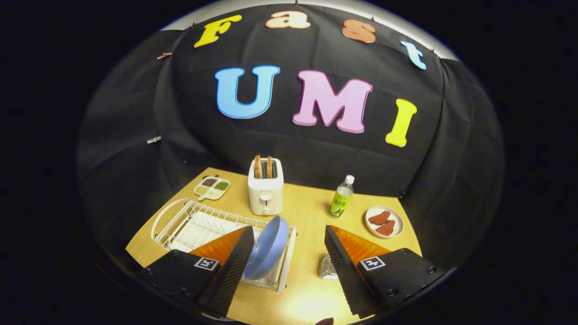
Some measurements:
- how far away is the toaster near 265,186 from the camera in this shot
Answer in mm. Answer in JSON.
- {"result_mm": 453}
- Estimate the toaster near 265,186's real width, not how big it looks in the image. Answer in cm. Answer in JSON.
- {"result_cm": 11.2}
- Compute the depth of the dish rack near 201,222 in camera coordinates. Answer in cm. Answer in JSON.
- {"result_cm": 41.5}
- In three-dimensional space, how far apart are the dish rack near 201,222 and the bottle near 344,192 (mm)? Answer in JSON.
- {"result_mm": 516}
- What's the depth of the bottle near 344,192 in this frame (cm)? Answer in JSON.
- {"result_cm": 47.9}
